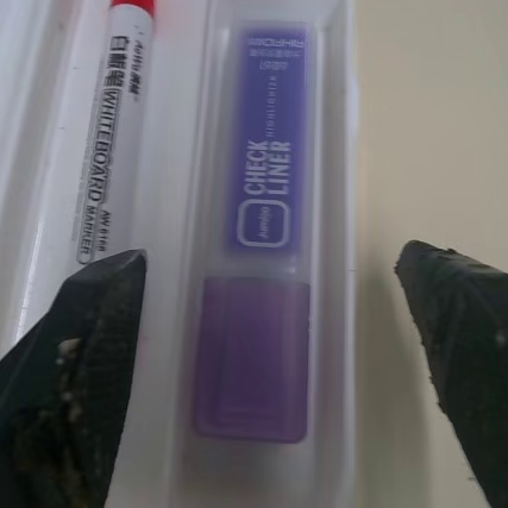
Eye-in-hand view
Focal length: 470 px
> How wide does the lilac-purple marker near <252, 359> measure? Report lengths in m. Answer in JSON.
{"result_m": 0.02}
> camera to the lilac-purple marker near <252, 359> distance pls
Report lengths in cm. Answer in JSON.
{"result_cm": 11}
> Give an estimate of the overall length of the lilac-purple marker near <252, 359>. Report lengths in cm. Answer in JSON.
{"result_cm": 11}
